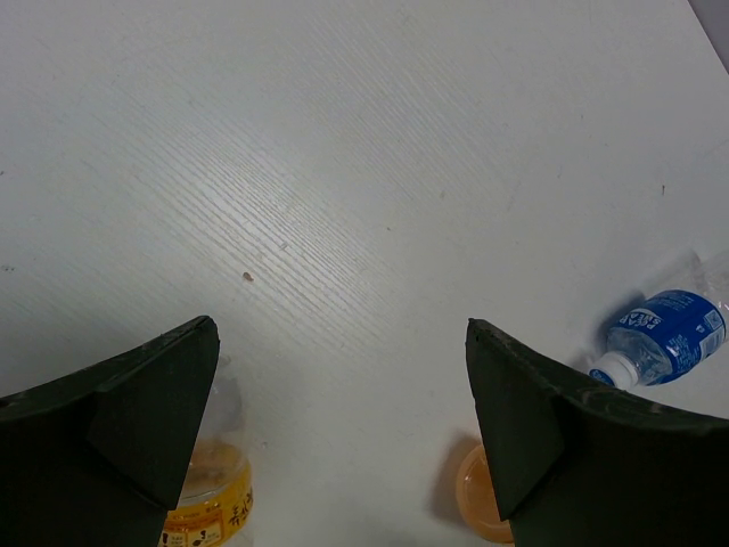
Should the photographer's focus distance for the blue-label bottle located at <668, 337> be set nearer or farther compared with that for the yellow-labelled bottle located at <211, 501>? -> farther
If a photographer sorted just the blue-label bottle located at <668, 337> and the yellow-labelled bottle located at <211, 501> into near and far layers, would the yellow-labelled bottle located at <211, 501> go in the foreground or the background? -> the foreground
To keep a tool well away from the yellow-labelled bottle located at <211, 501>, on which side of the blue-label bottle located at <668, 337> should it wait, right or left in the image? -> right
To drag the yellow-labelled bottle located at <211, 501> away from the blue-label bottle located at <668, 337>, should I pull it rightward in the picture? -> no
